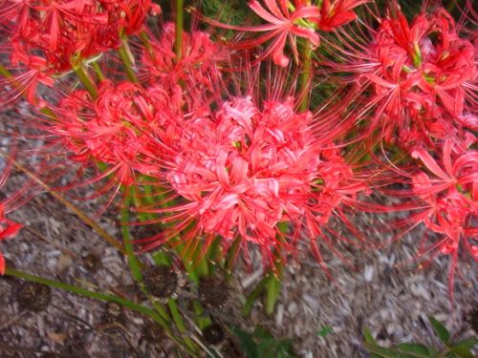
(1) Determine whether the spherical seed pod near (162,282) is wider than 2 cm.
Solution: yes
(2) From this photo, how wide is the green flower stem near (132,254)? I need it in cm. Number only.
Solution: 0.8
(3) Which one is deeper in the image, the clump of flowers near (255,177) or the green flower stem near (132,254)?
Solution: green flower stem
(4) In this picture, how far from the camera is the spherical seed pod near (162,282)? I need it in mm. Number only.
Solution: 834
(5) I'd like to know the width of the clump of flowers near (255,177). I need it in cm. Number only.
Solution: 15.8
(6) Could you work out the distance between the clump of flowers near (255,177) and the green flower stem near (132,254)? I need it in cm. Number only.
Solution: 24.9
